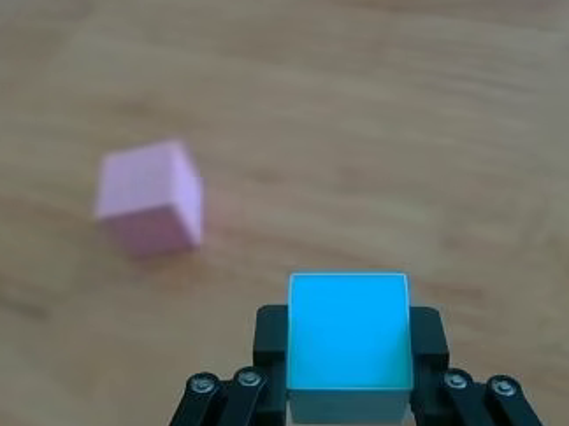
The real width of the pink block at [151, 197] is roughly 4.2 centimetres.
The pink block at [151, 197] and the held blue block at [348, 346] are 11.1 centimetres apart.
Looking at the held blue block at [348, 346] and the pink block at [151, 197], what sits nearer the lens is the held blue block.
